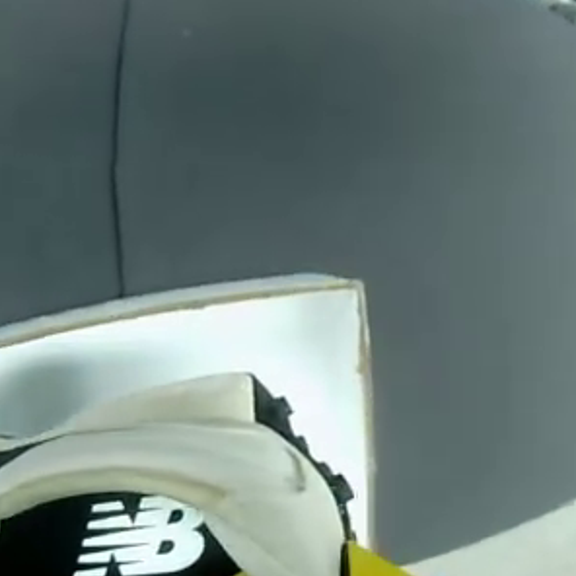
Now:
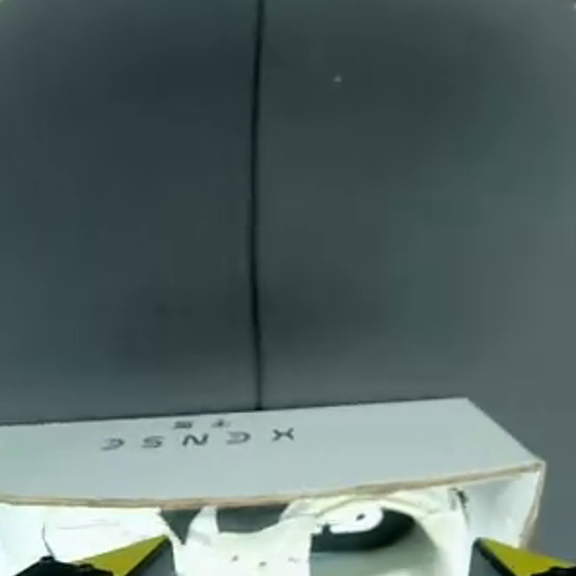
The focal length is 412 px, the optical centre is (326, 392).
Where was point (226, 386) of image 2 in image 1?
[94, 289]
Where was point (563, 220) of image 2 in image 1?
[392, 114]
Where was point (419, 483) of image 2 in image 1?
[229, 300]
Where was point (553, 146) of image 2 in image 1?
[378, 57]
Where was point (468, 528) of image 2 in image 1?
[296, 356]
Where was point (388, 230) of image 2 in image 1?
[222, 134]
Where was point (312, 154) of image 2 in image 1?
[159, 86]
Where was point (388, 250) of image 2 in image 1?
[223, 149]
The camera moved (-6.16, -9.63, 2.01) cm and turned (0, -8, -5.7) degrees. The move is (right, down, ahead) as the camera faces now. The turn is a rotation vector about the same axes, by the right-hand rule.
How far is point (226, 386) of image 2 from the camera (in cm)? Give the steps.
Same point in image 1: (94, 289)
Lens distortion: too large to triangulate
Estimated depth: about 26.9 cm
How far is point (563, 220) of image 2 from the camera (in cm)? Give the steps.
Same point in image 1: (392, 114)
Lens distortion: too large to triangulate
Estimated depth: about 25.7 cm
